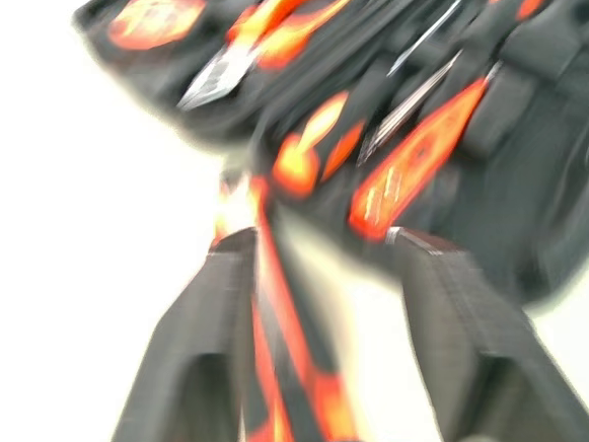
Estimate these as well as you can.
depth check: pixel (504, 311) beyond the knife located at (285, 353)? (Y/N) N
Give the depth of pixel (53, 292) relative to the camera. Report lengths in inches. 6.8 in
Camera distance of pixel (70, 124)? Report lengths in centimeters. 22.4 cm
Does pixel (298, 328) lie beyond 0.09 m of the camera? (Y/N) Y
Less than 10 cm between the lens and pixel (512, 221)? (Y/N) N
